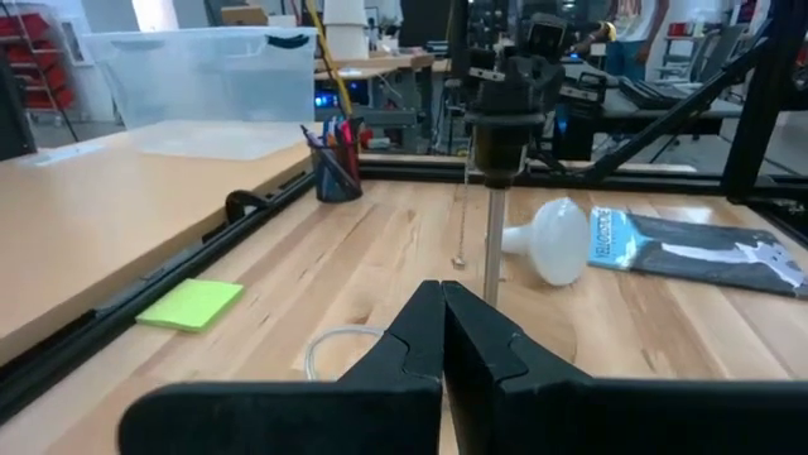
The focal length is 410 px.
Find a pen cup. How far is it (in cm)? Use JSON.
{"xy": [335, 159], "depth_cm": 65.8}
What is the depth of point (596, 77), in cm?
56.7
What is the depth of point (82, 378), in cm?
33.7
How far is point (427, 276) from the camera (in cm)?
46.5
